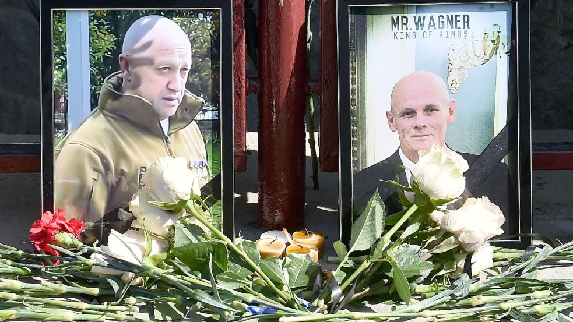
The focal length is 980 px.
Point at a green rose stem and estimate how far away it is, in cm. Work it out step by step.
Pixel: (224, 290)
Opposite edges: (155, 270), (298, 311)
Span in the image = sqrt((298 - 155)^2 + (311 - 270)^2) = 149 px
Actual span ≈ 16.4 cm
Distance from the camera = focal length * actual span / span in the image = 980 * 16.4 / 149 = 107.9 cm
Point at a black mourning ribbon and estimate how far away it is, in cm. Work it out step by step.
Pixel: (491, 156)
Opposite edges: (467, 188), (516, 120)
Span in the image = sqrt((516 - 467)^2 + (188 - 120)^2) = 84 px
Actual span ≈ 11.2 cm
Distance from the camera = focal length * actual span / span in the image = 980 * 11.2 / 84 = 130.7 cm
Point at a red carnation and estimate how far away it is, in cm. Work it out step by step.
Pixel: (52, 229)
Opposite edges: (31, 241), (79, 220)
Span in the image = sqrt((79 - 31)^2 + (241 - 220)^2) = 52 px
Actual span ≈ 6.4 cm
Distance from the camera = focal length * actual span / span in the image = 980 * 6.4 / 52 = 120.6 cm
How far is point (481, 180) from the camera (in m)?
1.31
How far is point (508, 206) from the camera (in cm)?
130.8
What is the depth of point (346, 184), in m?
1.30
